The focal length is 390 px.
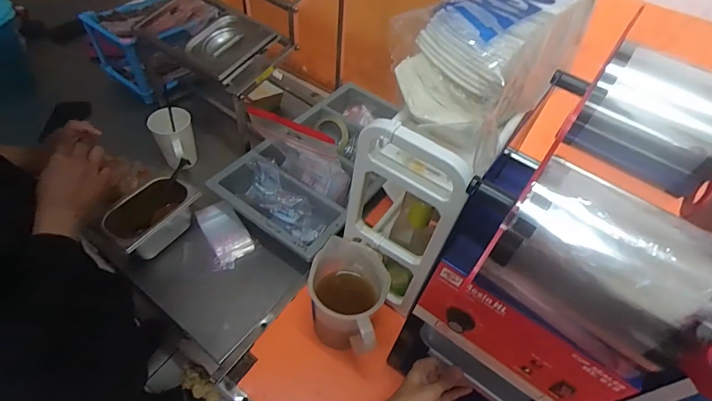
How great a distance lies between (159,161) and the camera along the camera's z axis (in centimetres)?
88.4

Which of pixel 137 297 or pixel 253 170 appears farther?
pixel 137 297

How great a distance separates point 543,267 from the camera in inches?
10.76

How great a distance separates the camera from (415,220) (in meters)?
0.596

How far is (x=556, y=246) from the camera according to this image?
0.261 m

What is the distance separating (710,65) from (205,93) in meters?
1.483

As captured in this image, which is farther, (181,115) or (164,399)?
(164,399)

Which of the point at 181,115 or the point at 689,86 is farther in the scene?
the point at 181,115

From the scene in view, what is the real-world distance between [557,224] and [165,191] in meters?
0.768

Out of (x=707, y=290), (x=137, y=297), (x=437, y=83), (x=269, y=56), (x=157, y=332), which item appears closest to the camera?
(x=707, y=290)

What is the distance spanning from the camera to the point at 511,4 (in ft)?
1.671

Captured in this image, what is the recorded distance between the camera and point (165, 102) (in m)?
1.034

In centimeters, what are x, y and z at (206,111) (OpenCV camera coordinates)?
(-43.5, -25.7, 113.0)

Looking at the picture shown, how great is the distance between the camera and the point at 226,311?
2.577 feet

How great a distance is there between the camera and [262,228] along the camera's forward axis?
0.789m

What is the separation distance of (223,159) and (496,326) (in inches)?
33.22

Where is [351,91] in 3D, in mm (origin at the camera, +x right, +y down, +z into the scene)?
(-11, -300, 1071)

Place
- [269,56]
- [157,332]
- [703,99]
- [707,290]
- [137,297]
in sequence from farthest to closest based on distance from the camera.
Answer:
1. [157,332]
2. [137,297]
3. [269,56]
4. [703,99]
5. [707,290]

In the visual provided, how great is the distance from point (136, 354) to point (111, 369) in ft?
0.247

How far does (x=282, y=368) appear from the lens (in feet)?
2.094

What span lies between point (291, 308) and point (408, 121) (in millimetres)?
387

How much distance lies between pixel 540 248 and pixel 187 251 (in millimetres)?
714

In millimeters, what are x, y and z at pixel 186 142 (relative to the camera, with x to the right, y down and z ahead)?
(-382, -131, 878)
